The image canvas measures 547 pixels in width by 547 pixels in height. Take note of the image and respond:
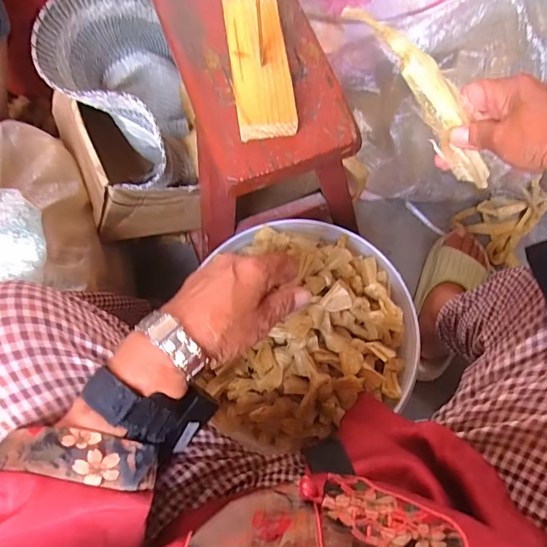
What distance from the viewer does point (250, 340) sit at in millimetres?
309

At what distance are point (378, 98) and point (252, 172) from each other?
42.4 cm

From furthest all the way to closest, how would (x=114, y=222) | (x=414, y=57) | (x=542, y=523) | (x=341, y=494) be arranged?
(x=114, y=222) > (x=414, y=57) > (x=542, y=523) > (x=341, y=494)

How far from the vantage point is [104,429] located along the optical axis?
0.256 metres

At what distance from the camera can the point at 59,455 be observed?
251 mm

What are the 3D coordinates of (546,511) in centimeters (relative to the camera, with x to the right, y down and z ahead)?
(19.2, 16.7, 31.5)

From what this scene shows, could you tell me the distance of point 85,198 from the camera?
1.704 feet

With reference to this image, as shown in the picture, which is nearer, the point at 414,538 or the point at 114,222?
the point at 414,538

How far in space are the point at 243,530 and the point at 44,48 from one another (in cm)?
45.1

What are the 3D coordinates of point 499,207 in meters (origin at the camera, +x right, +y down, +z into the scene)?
(0.381, -0.111, 0.753)

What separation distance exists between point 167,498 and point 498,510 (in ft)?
0.781

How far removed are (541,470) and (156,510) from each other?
0.918 feet

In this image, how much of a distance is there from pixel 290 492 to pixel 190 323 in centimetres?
11.8

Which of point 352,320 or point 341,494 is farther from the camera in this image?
point 352,320

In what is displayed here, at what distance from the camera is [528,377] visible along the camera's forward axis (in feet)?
1.097

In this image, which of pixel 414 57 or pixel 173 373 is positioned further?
pixel 414 57

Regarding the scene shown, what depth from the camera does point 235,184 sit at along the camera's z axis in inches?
13.67

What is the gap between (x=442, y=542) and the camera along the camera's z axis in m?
0.222

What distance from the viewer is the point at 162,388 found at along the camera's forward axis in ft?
0.880

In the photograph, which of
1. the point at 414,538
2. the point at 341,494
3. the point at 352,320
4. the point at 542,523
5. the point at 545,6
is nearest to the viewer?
the point at 414,538

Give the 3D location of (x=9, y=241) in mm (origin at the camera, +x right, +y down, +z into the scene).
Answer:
(-215, -26, 364)

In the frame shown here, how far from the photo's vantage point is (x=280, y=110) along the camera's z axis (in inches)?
13.33

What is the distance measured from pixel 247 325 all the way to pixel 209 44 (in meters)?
0.241
